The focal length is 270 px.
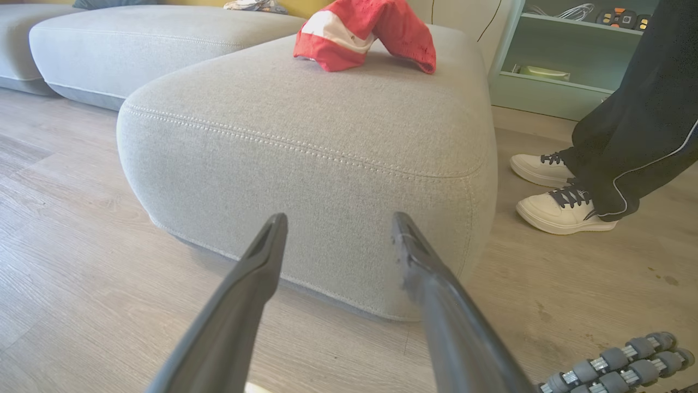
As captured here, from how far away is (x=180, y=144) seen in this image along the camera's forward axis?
1.137ft

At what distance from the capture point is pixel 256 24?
0.825 meters

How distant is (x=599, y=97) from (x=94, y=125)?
2157 millimetres

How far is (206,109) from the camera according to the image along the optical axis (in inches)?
13.44

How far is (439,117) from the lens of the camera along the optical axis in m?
0.323

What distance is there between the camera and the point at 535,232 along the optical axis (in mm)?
697

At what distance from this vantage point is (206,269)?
0.546 m

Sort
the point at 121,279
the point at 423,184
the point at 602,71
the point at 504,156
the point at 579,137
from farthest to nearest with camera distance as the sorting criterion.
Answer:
the point at 602,71 > the point at 504,156 > the point at 579,137 > the point at 121,279 > the point at 423,184

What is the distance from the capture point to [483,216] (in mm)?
297

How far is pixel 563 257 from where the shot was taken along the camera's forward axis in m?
0.632

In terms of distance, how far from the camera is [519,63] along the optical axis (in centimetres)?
130.9

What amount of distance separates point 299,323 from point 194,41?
2.574 feet

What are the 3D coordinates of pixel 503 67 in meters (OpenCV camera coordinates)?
(0.795, -0.616, 1.342)

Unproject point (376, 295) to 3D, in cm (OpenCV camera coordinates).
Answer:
(3.8, 13.9, 35.2)

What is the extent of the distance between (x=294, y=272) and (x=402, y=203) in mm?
208

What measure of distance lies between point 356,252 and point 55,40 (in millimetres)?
1377

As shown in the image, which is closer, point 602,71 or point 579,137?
point 579,137

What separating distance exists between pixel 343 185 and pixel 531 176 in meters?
0.829

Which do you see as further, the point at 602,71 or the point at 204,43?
the point at 602,71

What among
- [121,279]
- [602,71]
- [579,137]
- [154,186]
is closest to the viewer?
[154,186]

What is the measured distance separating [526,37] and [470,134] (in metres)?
1.327

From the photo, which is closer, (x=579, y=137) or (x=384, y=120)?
(x=384, y=120)

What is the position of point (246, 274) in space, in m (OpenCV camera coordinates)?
(-0.028, 0.024, 0.074)
